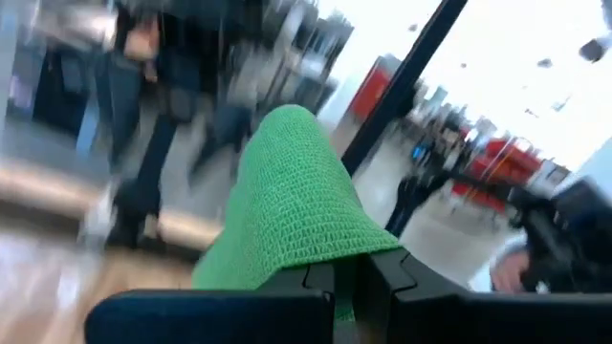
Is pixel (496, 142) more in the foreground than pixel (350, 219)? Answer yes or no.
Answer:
No.
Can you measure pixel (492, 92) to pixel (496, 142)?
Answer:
Best guess: 0.77 metres.
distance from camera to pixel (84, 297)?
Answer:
Roughly 0.54 metres from the viewpoint.
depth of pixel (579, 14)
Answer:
Roughly 3.13 metres from the viewpoint.
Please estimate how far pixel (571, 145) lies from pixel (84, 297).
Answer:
Roughly 5.06 metres in a straight line.
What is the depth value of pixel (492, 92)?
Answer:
About 4.18 metres.
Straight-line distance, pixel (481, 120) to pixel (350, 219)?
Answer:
About 5.11 metres apart.
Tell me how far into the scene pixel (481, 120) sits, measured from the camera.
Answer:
Pixel (481, 120) sits about 4.47 metres away.
